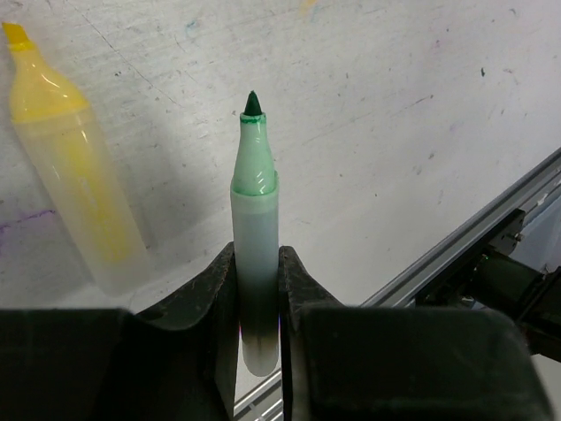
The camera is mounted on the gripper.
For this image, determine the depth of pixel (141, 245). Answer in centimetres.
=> Approximately 14.5 centimetres.
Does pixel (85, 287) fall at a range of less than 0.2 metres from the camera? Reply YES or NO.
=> YES
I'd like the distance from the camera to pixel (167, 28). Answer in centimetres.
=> The camera is 12.9 centimetres from pixel (167, 28).
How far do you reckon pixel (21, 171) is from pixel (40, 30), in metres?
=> ~0.047 metres
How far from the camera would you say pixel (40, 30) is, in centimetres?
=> I'd say 10.8 centimetres.
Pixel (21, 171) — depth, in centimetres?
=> About 11.9 centimetres from the camera.
